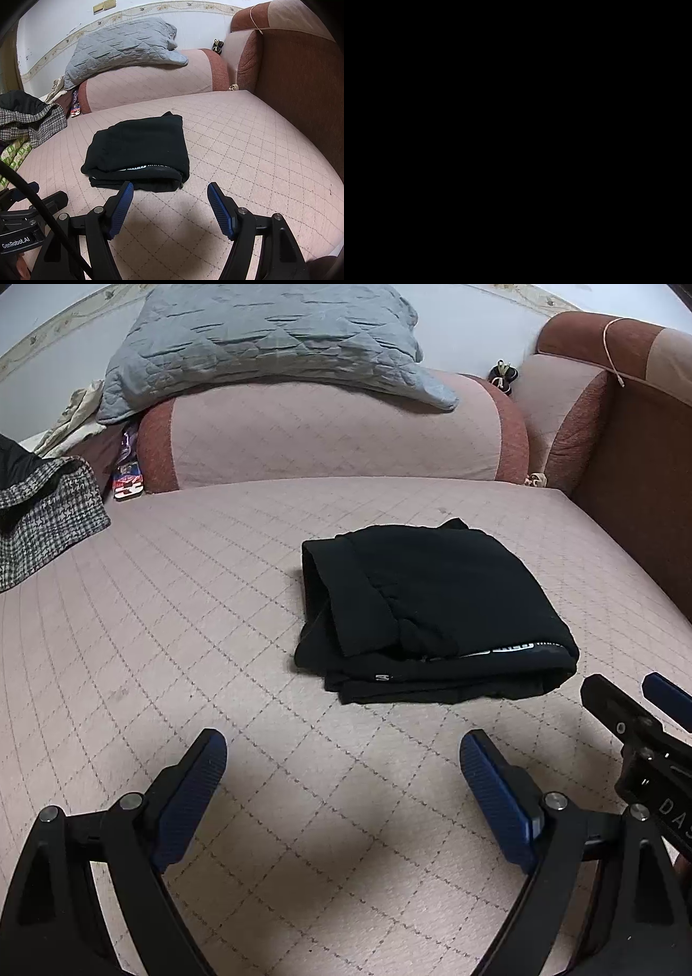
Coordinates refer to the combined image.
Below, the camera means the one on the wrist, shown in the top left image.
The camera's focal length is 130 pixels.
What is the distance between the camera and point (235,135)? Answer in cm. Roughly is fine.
The camera is 28 centimeters from point (235,135).
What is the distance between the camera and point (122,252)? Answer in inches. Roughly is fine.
Around 5 inches.
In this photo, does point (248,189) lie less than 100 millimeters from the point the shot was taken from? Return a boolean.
false
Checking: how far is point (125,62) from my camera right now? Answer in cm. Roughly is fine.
49 centimeters from the camera.
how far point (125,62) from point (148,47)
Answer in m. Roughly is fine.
roughly 0.13 meters
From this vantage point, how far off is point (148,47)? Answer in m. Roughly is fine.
Roughly 0.43 meters from the viewpoint.
